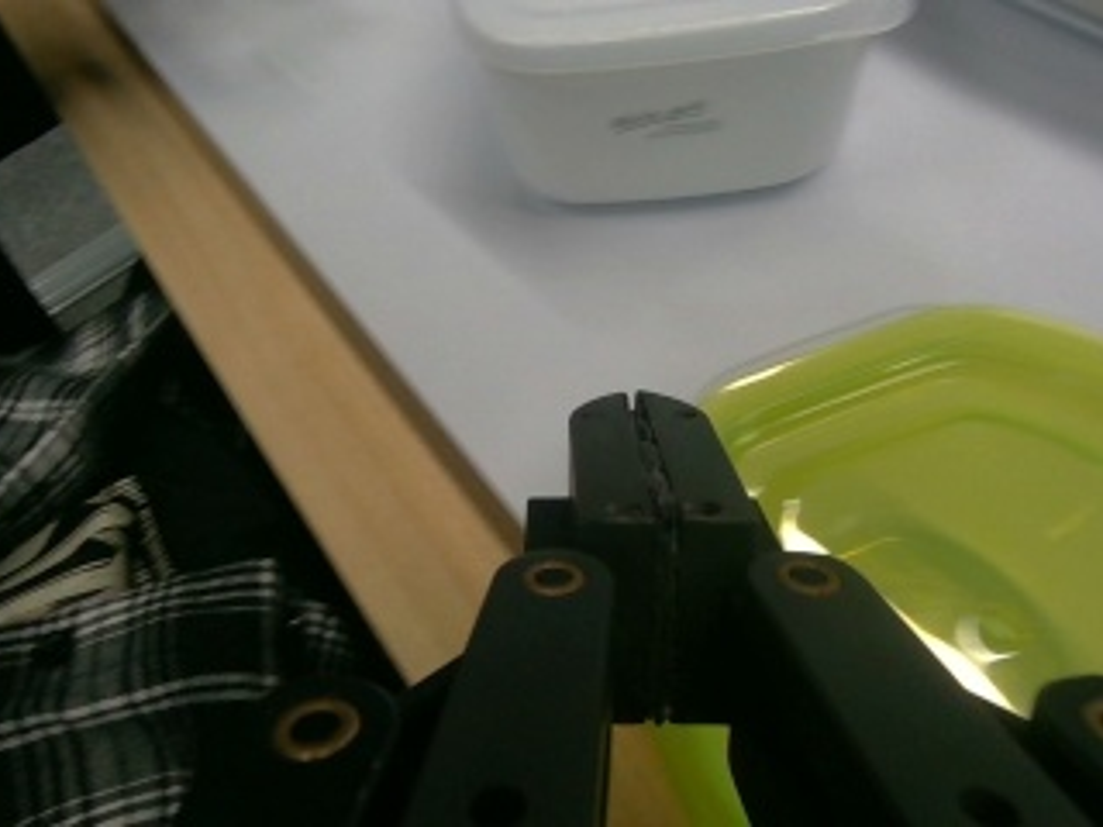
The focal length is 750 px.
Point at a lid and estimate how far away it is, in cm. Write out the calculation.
Location: (535, 36)
Endpoints: (470, 36), (863, 36)
Size in pixels = 863 - 470 = 393 px
Actual size ≈ 9.7 cm
Distance from the camera = focal length × actual size / size in pixels = 750 × 9.7 / 393 = 18.5 cm
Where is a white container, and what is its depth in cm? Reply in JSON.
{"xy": [666, 98], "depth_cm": 19.2}
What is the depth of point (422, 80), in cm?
28.3
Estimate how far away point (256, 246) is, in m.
0.277
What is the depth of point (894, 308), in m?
0.206
